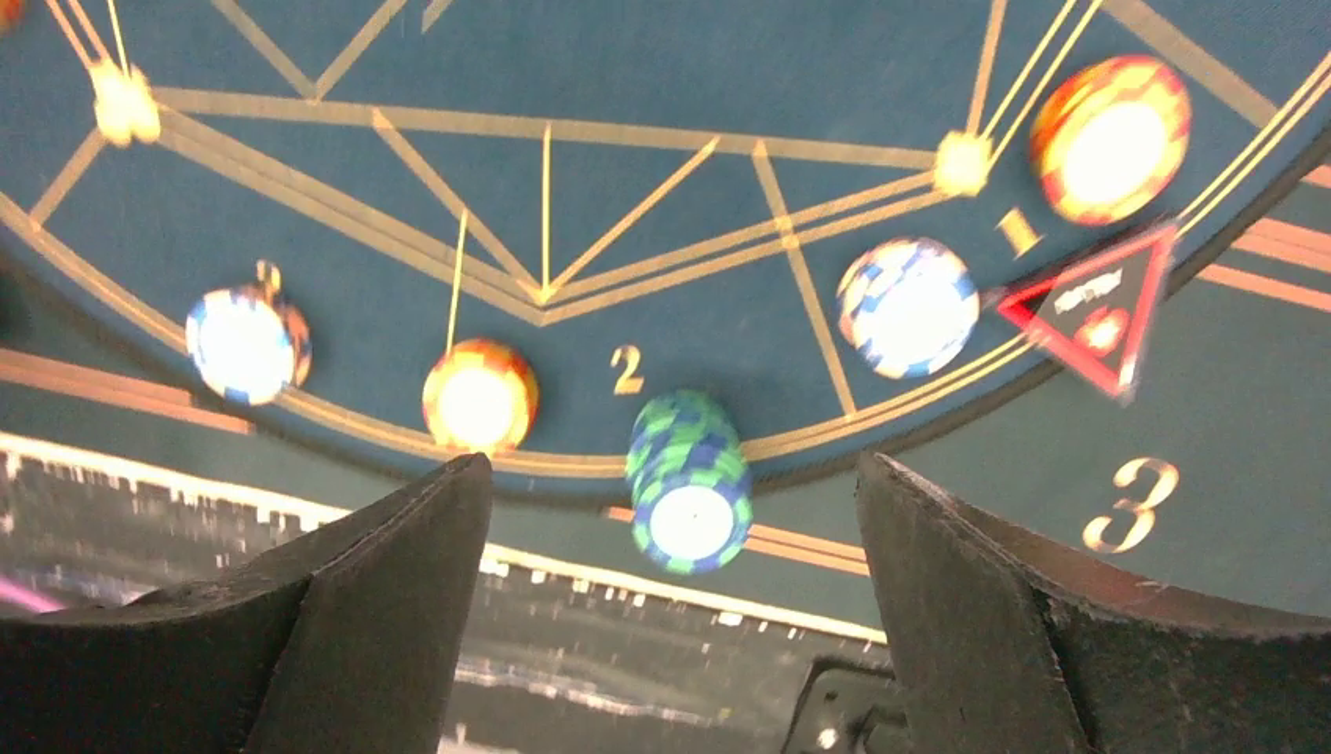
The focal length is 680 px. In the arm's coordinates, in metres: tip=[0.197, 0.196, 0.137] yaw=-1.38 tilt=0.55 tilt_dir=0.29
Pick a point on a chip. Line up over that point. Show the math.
Chip: at (477, 396)
Spot straight below the gripper: (691, 372)
Gap right in the picture ≈ -0.077 m
Gap up in the picture ≈ -0.005 m
Picture right, in the arm's axes = (cos(yaw), sin(yaw)) = (cos(-1.38), sin(-1.38)) = (0.190, -0.982)
Picture up, in the arm's axes = (-sin(yaw), cos(yaw)) = (0.982, 0.190)
Move = gap right × picture right + gap up × picture up = -0.077 × (0.190, -0.982) + (-0.005) × (0.982, 0.190) = (-0.020, 0.075) m
New position = tip + move = (0.197, 0.196) + (-0.020, 0.075) = (0.177, 0.271) m
Length of the move = √((-0.020)² + 0.075²) = 0.078 m
Lined up already (within 0.02 m)? 0.078 ≥ 0.02, so no
